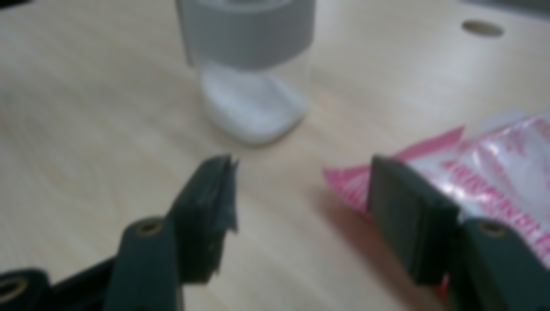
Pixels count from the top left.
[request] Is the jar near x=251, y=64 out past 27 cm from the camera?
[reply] nope
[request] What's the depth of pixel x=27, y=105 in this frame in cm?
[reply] Looks like 25.7 cm.
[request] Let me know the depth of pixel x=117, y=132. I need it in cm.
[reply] Close to 23.2 cm.
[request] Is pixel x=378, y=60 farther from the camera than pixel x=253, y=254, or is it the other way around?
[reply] Pixel x=378, y=60, it's more distant.
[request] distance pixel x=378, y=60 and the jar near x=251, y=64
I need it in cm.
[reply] Looks like 19.9 cm.
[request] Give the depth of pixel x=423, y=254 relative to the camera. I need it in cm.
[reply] Estimated at 7.1 cm.
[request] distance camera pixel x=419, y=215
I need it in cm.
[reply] It's 7.1 cm away.
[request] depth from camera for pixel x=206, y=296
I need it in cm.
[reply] Estimated at 14.7 cm.
